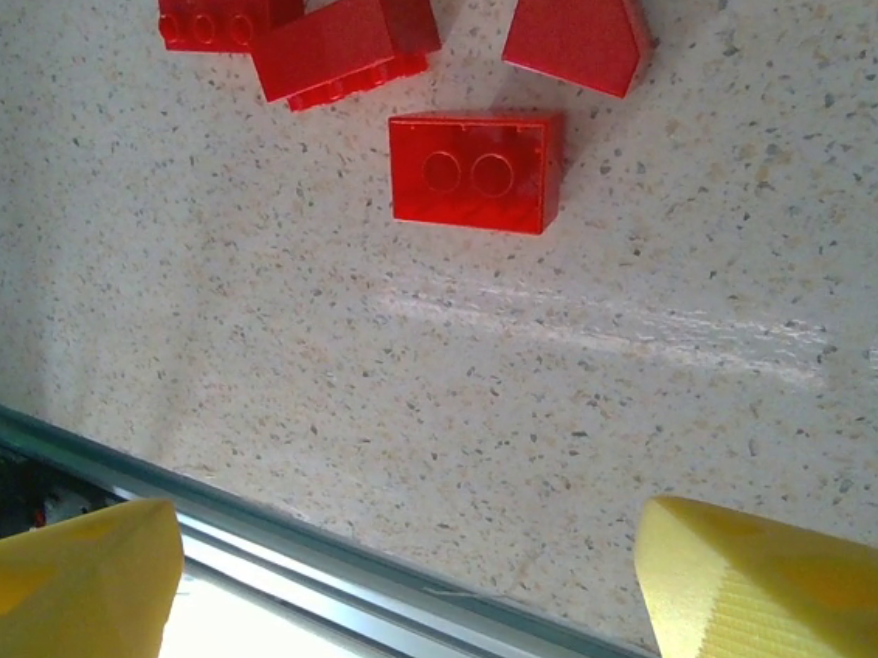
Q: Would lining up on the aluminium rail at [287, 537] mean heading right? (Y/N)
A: N.
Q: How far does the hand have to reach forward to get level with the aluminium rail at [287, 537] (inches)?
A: Around 6.9 in.
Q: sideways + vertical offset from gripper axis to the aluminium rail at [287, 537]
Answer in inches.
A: Left: 2.5 in, down: 7.6 in.
